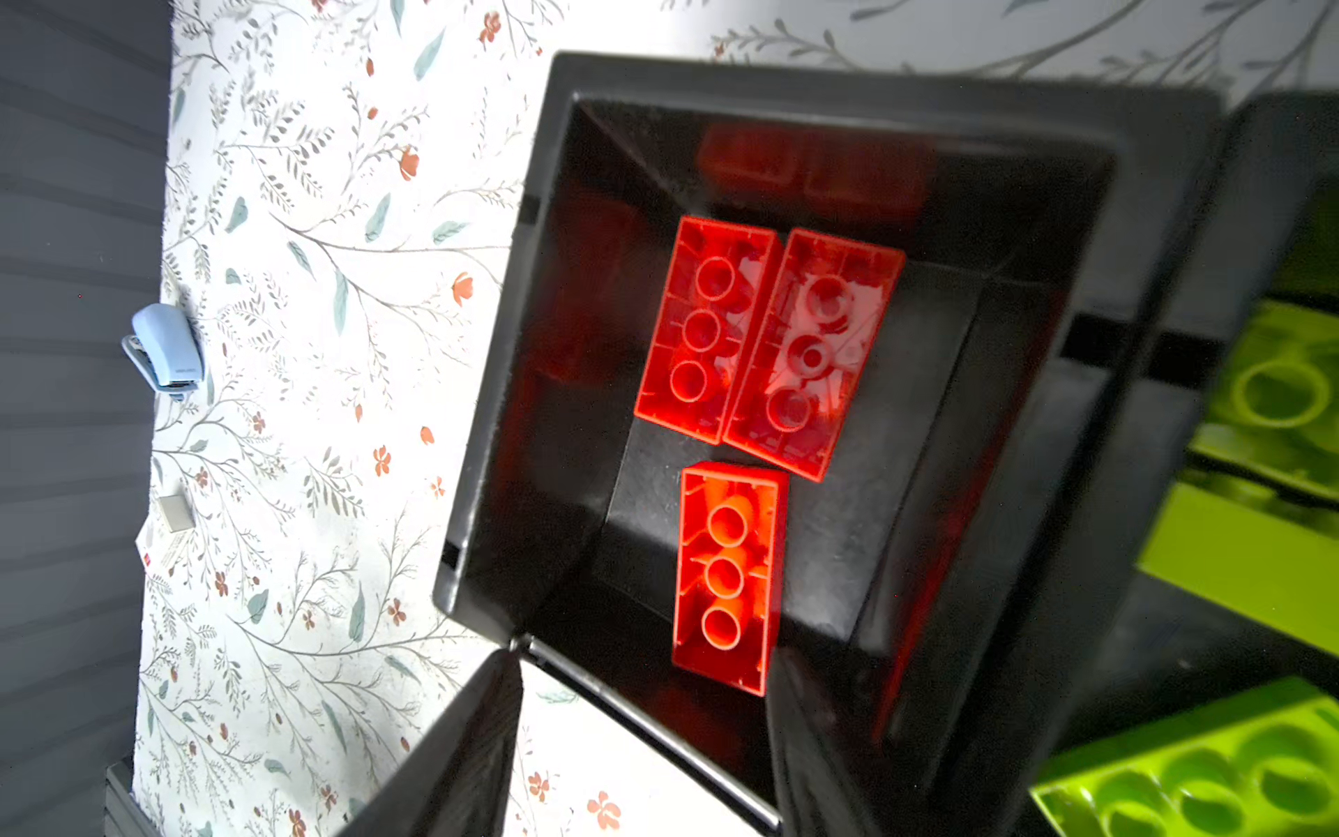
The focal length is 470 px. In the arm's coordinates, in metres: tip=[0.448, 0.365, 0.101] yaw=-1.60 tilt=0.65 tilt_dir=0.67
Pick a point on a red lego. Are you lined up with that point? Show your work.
Red lego: at (732, 501)
Going straight down, the gripper lands at: (734, 588)
Error right in the picture ~ -0.001 m
Error up in the picture ~ 0.026 m
Picture right, in the arm's axes = (cos(yaw), sin(yaw)) = (cos(-1.60), sin(-1.60)) = (-0.029, -1.000)
Picture up, in the arm's axes = (-sin(yaw), cos(yaw)) = (1.000, -0.029)
Move = error right * picture right + error up * picture up = -0.001 * (-0.029, -1.000) + 0.026 * (1.000, -0.029) = (0.026, 0.000) m
Goal = tip + move = (0.448, 0.365) + (0.026, 0.000) = (0.474, 0.365) m
Distance to move = sqrt(0.026**2 + 0.000**2) = 0.026 m
Lined up (within 0.02 m)? 0.026 >= 0.02, so no
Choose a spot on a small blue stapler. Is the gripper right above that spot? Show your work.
Small blue stapler: at (160, 347)
Going straight down, the gripper lands at: (734, 588)
Error right in the picture ~ -0.402 m
Error up in the picture ~ 0.093 m
Picture right, in the arm's axes = (cos(yaw), sin(yaw)) = (cos(-1.60), sin(-1.60)) = (-0.029, -1.000)
Picture up, in the arm's axes = (-sin(yaw), cos(yaw)) = (1.000, -0.029)
Move = error right * picture right + error up * picture up = -0.402 * (-0.029, -1.000) + 0.093 * (1.000, -0.029) = (0.105, 0.399) m
Goal = tip + move = (0.448, 0.365) + (0.105, 0.399) = (0.553, 0.764) m
Distance to move = sqrt(0.105**2 + 0.399**2) = 0.413 m
Lined up (within 0.02 m)? 0.413 >= 0.02, so no
